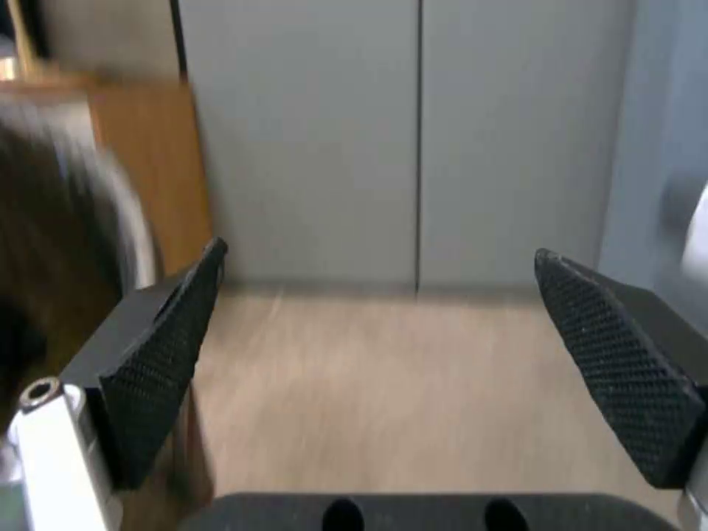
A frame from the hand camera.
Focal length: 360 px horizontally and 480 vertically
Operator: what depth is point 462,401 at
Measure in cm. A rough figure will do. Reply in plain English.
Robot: Point 462,401 appears at a camera distance of 62 cm.
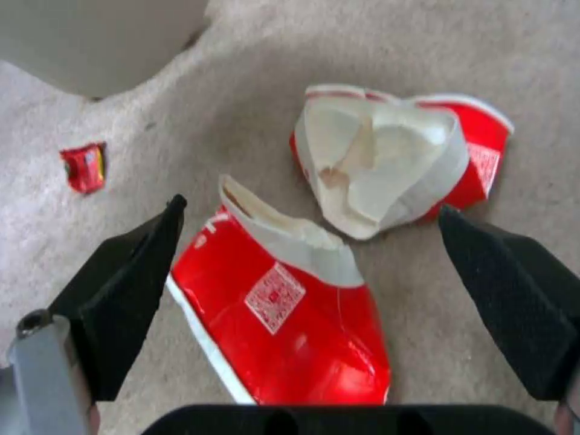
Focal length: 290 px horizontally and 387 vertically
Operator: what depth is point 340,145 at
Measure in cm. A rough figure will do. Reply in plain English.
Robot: Point 340,145 appears at a camera distance of 21 cm.
